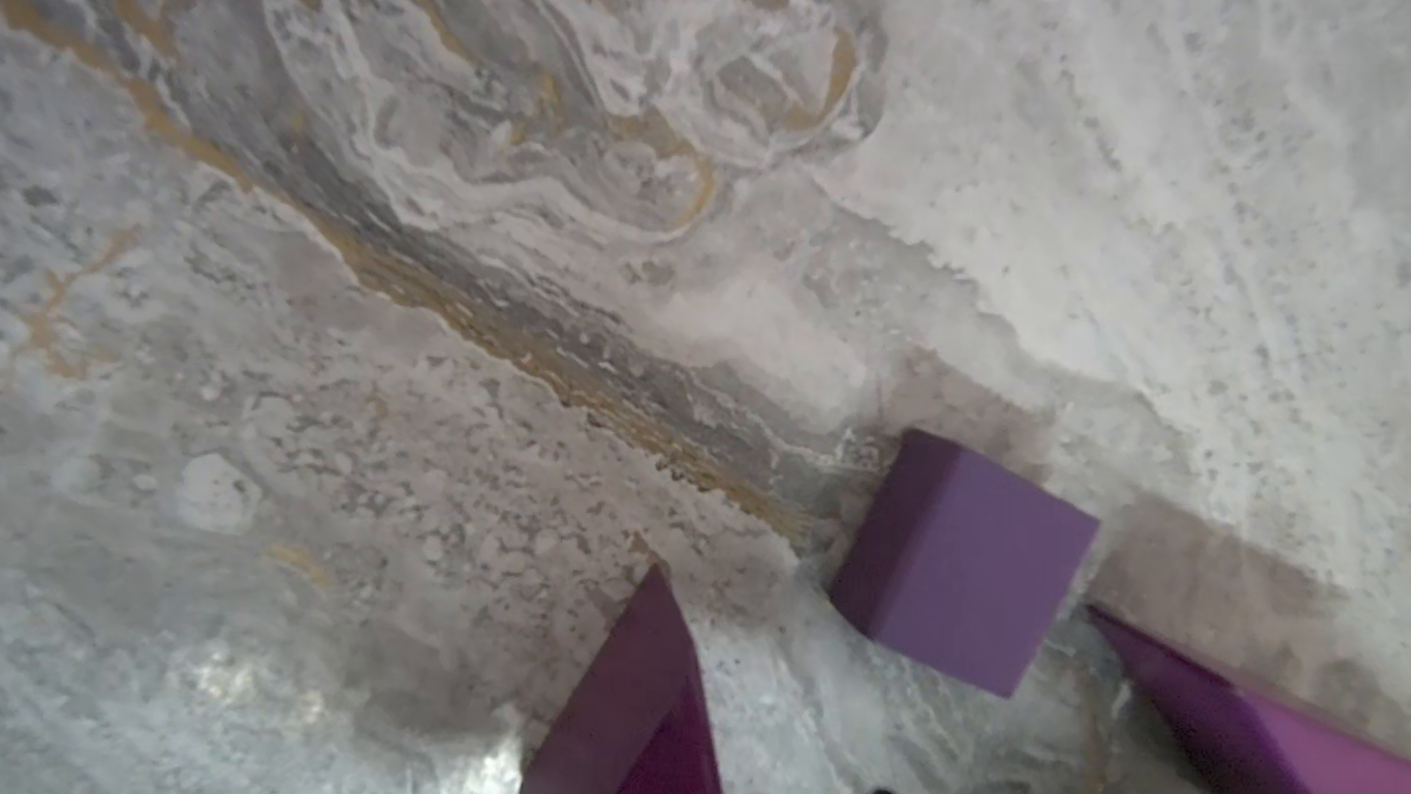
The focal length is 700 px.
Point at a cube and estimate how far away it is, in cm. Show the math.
Position in the image: (962, 562)
Edge pixels: (865, 517), (1058, 613)
Span in the image = sqrt((1058 - 865)^2 + (613 - 517)^2) = 216 px
True span ≈ 3.2 cm
Depth = focal length * true span / span in the image = 700 * 3.2 / 216 = 10.4 cm
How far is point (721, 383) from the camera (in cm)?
10.5
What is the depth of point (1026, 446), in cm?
11.7
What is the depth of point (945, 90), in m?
0.103
